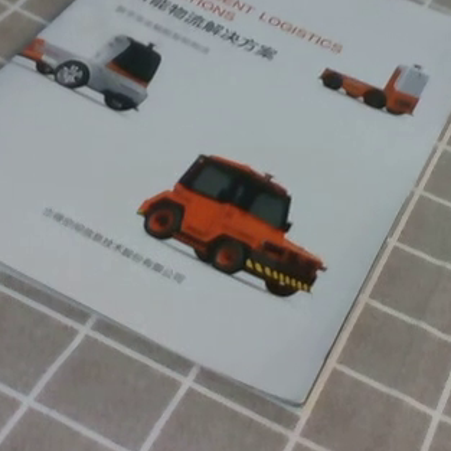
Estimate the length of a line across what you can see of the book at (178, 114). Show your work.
True span ≈ 21.6 cm
Endpoints: (27, 43), (397, 218)
Span in pixels = √((397 − 27)² + (218 − 43)²) = 409 px
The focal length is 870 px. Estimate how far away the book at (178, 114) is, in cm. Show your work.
Distance = focal length × true span / span in pixels = 870 × 21.6 / 409 = 45.9 cm
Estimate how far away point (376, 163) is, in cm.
45.4
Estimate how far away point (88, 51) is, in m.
0.470
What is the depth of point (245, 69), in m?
0.482
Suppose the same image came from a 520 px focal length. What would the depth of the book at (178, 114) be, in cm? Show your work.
Distance = focal length × true span / span in pixels = 520 × 21.6 / 409 = 27.5 cm
